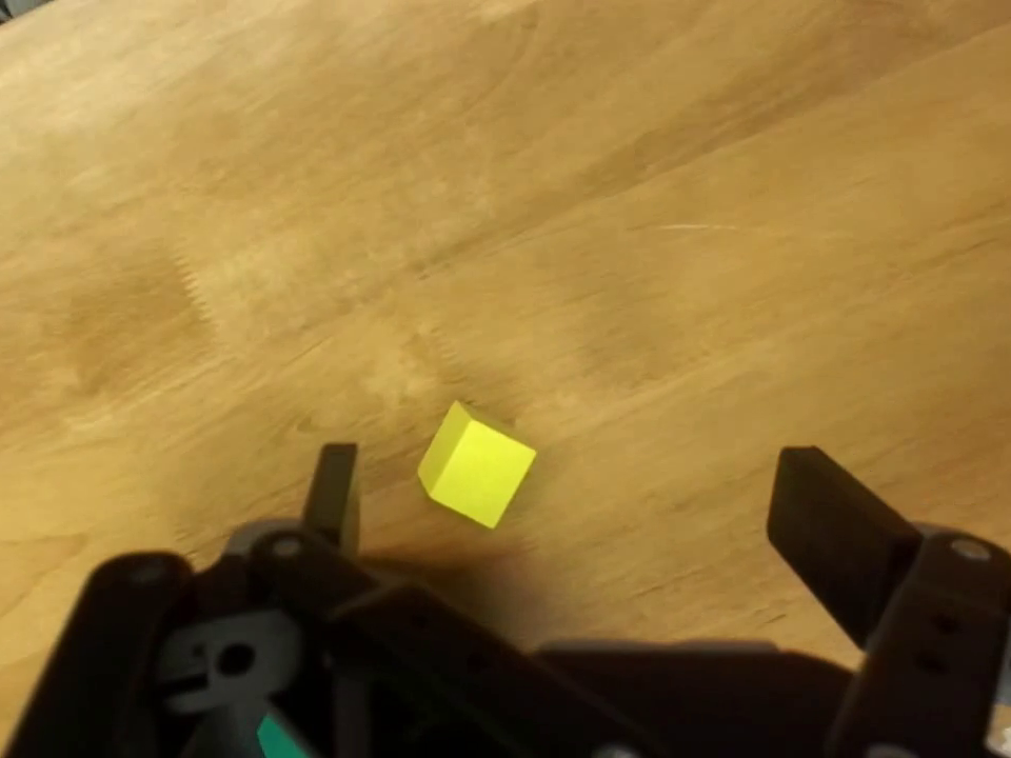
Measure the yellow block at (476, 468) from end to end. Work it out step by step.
True span ≈ 3.8 cm
Opposite edges: (431, 442), (515, 492)
Span in the image = √((515 − 431)² + (492 − 442)²) = 98 px
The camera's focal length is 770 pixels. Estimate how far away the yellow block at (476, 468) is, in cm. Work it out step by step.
Distance from the camera = focal length × true span / span in the image = 770 × 3.8 / 98 = 29.9 cm
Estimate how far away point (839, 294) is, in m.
0.30
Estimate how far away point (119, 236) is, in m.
0.30
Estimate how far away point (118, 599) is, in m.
0.10
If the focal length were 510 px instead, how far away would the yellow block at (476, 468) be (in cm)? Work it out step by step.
Distance from the camera = focal length × true span / span in the image = 510 × 3.8 / 98 = 19.8 cm
